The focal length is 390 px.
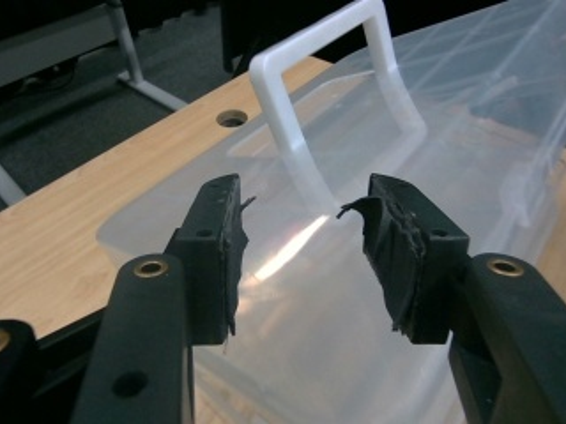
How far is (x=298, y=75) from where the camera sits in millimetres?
700

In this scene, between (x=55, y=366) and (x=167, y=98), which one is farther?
(x=167, y=98)

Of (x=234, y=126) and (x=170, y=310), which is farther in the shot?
(x=234, y=126)

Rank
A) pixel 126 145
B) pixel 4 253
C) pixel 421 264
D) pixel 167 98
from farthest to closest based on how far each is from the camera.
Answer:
pixel 167 98
pixel 126 145
pixel 4 253
pixel 421 264

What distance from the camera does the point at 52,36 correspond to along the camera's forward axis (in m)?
1.499

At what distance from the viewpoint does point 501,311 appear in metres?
0.063

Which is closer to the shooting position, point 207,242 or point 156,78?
point 207,242

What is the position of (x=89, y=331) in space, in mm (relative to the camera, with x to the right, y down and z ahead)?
(-35, 22, 69)

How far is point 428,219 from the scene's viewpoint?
8.5cm

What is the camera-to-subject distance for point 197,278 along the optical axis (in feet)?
0.263

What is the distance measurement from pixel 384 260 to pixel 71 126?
6.364 ft

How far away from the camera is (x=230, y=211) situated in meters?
0.096

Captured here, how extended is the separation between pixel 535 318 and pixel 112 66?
2405 millimetres

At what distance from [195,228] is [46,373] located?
37 mm

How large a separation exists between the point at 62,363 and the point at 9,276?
42.9 centimetres

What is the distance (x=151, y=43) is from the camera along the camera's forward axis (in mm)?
2289

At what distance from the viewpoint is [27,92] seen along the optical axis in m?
1.877

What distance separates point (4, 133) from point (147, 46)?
960mm

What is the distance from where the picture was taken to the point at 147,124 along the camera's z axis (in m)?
1.733

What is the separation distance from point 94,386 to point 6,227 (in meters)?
0.509

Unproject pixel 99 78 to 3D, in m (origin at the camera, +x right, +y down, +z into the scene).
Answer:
(-0.966, -0.704, 1.997)

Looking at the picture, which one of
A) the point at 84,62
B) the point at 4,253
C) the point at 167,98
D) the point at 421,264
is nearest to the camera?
the point at 421,264

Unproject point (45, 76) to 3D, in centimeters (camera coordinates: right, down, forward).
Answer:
(-120.4, -68.5, 190.6)
